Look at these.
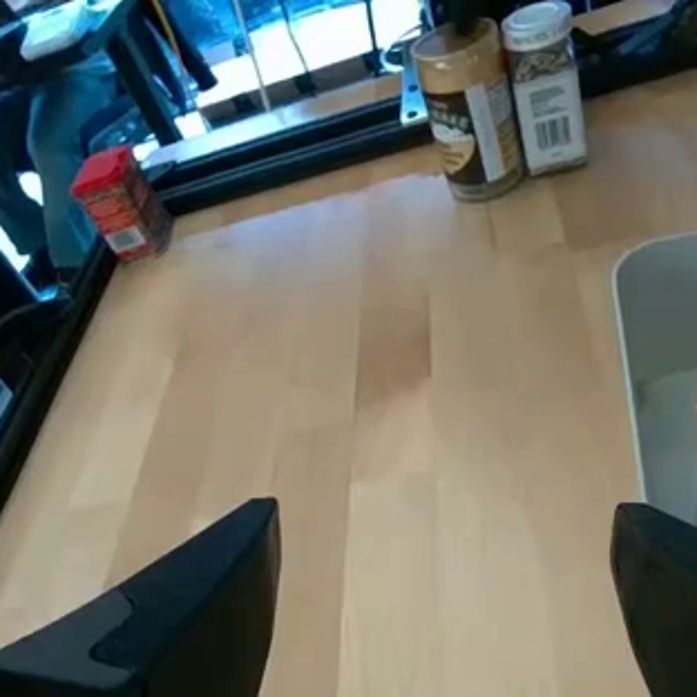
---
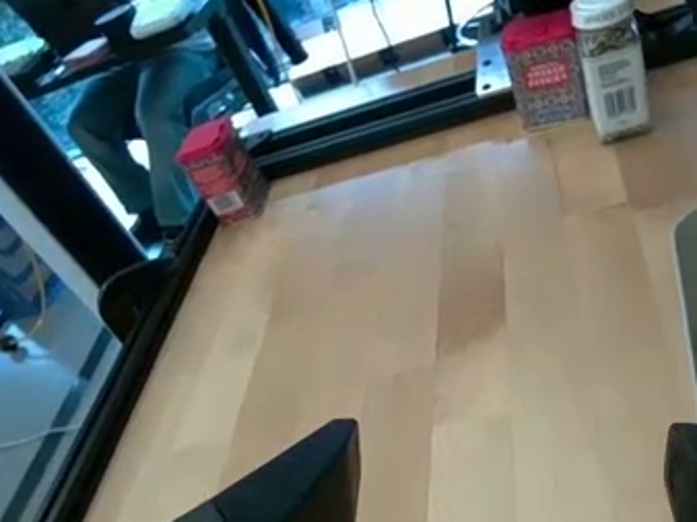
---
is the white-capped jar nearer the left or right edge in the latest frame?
right
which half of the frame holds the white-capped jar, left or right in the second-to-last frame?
right
